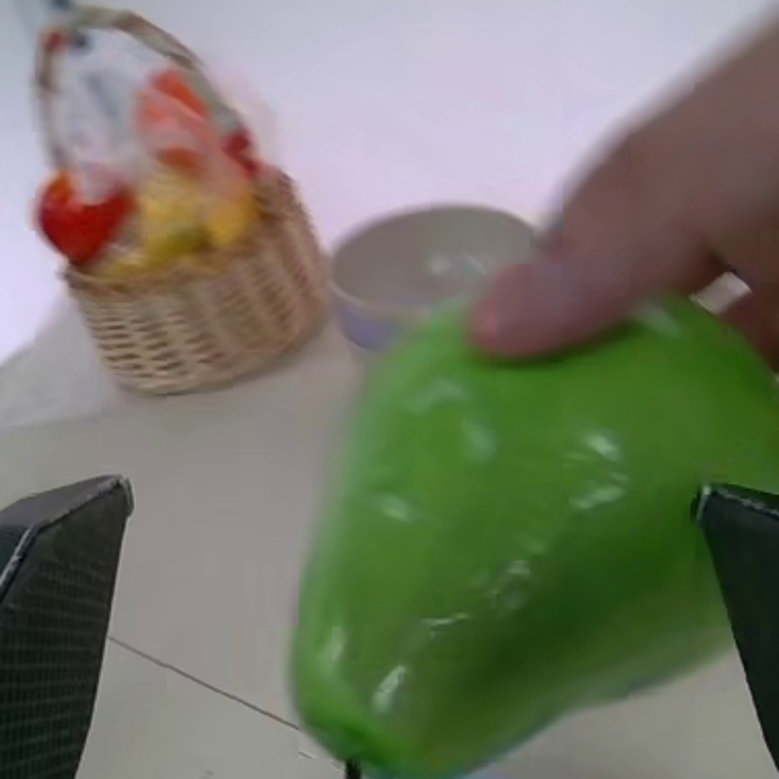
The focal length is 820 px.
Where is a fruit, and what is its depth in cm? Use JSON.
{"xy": [507, 576], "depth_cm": 10.2}
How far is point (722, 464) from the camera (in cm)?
10.9
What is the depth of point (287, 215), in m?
0.61
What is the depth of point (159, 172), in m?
0.58
